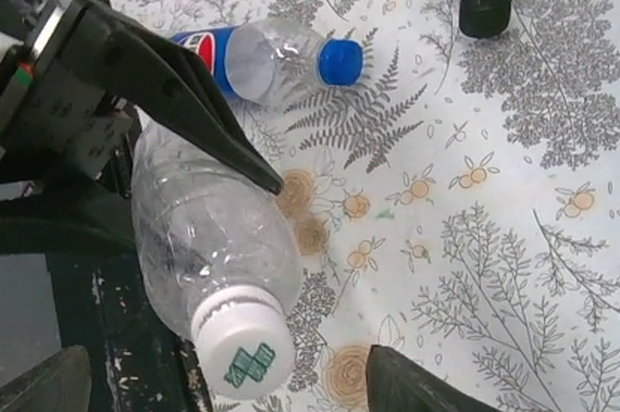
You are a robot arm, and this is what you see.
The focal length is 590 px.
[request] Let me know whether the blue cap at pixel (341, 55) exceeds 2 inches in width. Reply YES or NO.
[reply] NO.
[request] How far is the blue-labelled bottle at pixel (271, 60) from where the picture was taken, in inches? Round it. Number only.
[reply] 18
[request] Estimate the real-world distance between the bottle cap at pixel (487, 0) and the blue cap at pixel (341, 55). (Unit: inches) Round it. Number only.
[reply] 4
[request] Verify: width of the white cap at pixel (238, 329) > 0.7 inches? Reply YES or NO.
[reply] YES.
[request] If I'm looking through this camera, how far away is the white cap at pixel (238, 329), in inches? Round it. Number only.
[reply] 7
